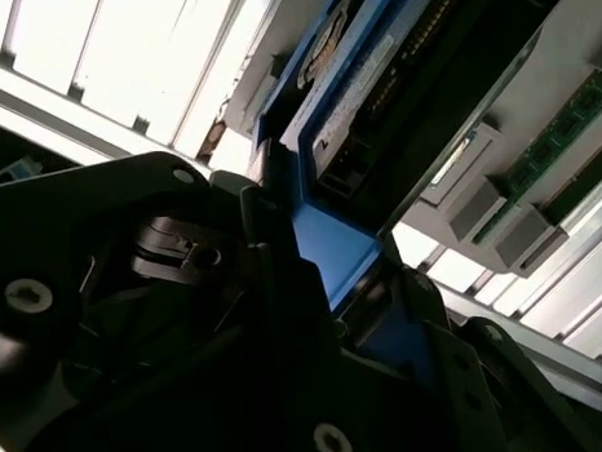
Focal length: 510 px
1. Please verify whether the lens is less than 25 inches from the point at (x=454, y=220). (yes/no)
yes
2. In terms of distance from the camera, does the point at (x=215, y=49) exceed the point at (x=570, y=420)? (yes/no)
yes
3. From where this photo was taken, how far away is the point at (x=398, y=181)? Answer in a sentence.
The distance from the camera to the point at (x=398, y=181) is 4.9 inches.
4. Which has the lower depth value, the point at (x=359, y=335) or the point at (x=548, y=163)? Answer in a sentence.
Of the point at (x=359, y=335) and the point at (x=548, y=163), the camera is closer to the point at (x=359, y=335).
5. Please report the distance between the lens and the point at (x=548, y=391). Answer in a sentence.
From the lens, the point at (x=548, y=391) is about 4.3 inches away.
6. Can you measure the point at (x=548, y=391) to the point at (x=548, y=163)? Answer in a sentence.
The actual distance between the point at (x=548, y=391) and the point at (x=548, y=163) is close to 7.4 inches.
